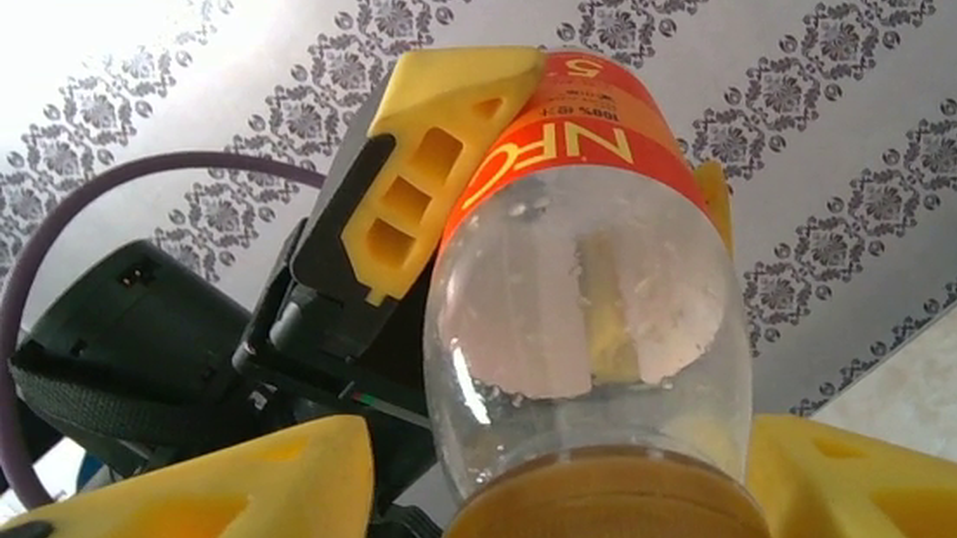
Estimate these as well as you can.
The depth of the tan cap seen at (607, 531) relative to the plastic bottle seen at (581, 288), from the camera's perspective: closer.
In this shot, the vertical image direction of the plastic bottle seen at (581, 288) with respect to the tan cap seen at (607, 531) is up.
